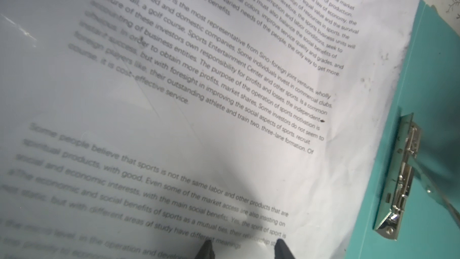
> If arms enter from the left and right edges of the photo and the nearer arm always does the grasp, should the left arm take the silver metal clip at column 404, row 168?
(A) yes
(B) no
(B)
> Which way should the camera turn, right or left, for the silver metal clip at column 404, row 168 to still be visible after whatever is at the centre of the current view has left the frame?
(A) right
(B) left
(A)
